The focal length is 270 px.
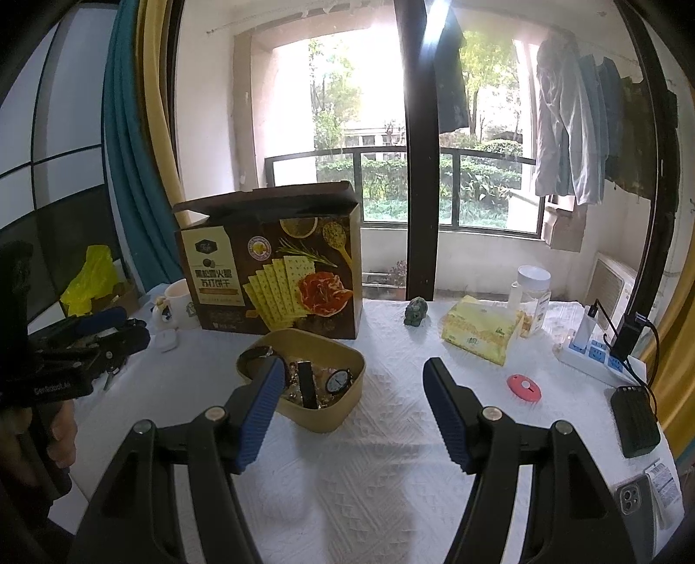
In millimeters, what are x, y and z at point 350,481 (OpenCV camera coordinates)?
(-1, 201, 228)

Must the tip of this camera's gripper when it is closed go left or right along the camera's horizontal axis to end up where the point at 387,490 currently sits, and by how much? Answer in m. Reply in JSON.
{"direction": "right", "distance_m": 0.036}

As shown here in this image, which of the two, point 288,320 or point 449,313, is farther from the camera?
point 288,320

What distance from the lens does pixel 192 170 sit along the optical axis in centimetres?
139.5

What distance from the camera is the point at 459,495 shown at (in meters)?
0.194

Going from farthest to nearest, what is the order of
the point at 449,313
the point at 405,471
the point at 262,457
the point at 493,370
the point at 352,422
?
the point at 449,313, the point at 493,370, the point at 352,422, the point at 262,457, the point at 405,471

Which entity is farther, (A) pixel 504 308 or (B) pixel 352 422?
(A) pixel 504 308

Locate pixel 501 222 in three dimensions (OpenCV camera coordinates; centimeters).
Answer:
(123.8, -56.2, 190.6)

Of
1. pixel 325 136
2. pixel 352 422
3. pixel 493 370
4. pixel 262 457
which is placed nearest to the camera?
pixel 262 457

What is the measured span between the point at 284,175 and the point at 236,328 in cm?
191.0

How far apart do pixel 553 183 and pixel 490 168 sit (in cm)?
76.1

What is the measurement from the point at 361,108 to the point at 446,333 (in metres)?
1.965

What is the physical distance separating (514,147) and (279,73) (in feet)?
6.588

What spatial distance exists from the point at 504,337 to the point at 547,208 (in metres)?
1.981

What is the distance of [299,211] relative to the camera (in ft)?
1.253

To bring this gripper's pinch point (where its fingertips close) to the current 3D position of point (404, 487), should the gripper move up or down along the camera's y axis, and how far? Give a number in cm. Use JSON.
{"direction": "down", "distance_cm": 16.5}

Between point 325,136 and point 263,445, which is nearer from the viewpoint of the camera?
point 263,445

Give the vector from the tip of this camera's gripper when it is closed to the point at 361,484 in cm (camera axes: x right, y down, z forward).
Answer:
(1.0, 16.5, 9.4)

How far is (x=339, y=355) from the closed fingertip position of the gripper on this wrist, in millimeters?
239

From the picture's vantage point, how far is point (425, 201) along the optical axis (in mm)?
570

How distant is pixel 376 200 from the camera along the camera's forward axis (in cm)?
204.2

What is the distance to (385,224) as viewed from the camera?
2070mm

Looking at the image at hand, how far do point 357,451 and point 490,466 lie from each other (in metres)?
0.247

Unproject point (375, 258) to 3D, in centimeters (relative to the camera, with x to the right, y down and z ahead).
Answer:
(19.1, -25.1, 205.5)

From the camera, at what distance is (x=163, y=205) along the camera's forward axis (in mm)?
517

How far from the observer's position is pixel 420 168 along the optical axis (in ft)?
1.761

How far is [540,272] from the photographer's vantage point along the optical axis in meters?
0.376
